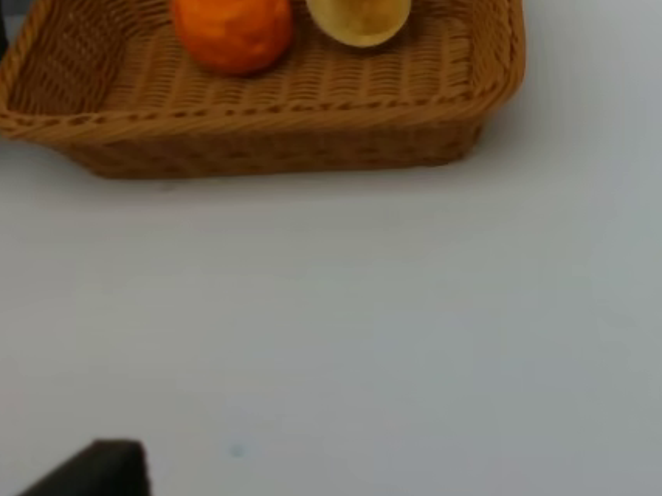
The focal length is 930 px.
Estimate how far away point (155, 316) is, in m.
0.47
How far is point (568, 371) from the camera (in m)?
0.43
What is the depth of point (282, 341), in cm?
45.6
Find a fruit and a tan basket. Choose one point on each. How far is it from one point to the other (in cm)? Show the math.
Fruit: at (233, 20), depth: about 54.7 cm
Tan basket: at (95, 82), depth: about 58.0 cm
Offset across the image: about 9.8 cm
Depth offset = 58.0 - 54.7 = 3.3 cm
Distance = sqrt(offset across the image^2 + depth offset^2) = sqrt(9.8^2 + 3.3^2) = 10.3 cm
